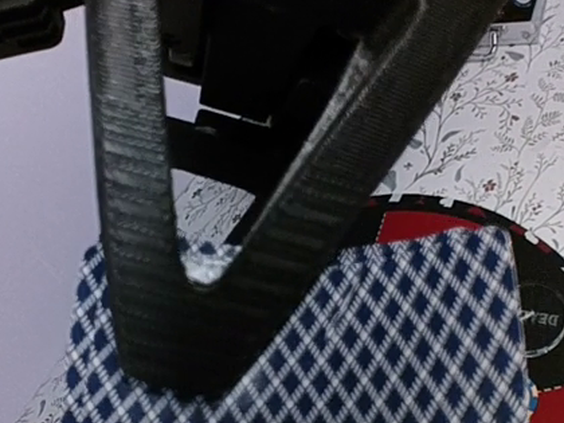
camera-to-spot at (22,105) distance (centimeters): 52.2
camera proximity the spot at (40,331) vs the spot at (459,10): spot at (459,10)
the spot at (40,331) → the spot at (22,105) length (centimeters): 31.2
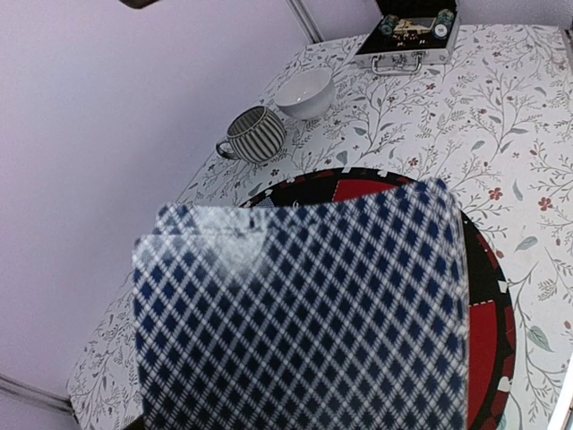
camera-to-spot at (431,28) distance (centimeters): 52.5
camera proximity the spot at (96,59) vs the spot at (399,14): spot at (96,59)
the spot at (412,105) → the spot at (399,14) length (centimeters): 34.6
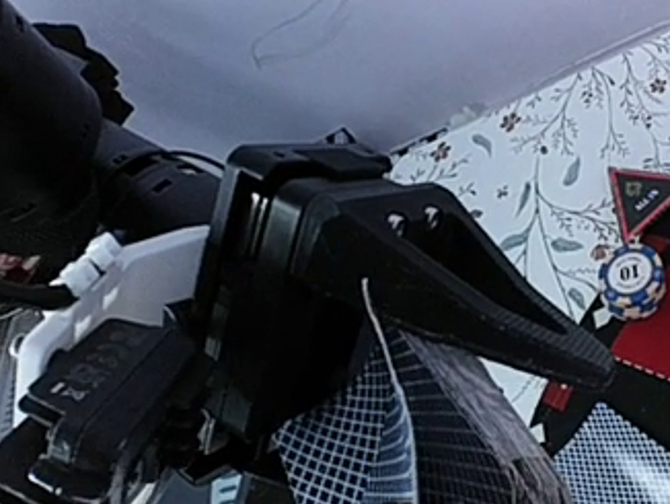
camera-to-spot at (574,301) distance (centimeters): 42.5
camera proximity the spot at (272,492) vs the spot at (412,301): spot at (412,301)
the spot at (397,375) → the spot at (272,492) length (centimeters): 5.6
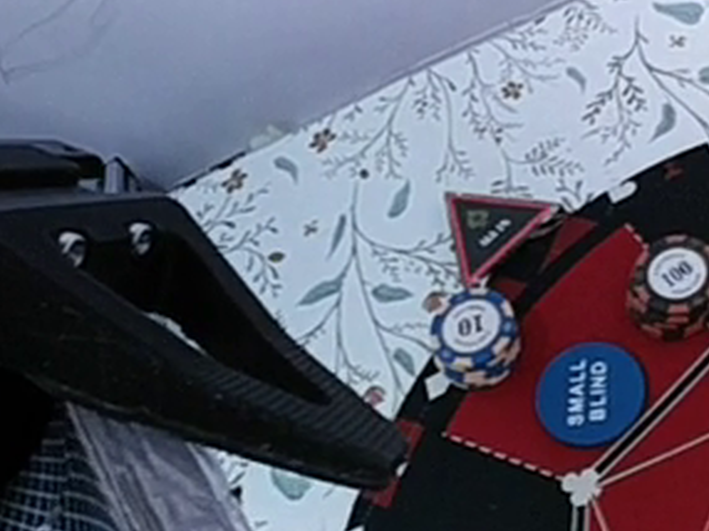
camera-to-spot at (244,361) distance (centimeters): 15.1
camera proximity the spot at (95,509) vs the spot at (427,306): spot at (95,509)
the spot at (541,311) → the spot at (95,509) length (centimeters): 29.3
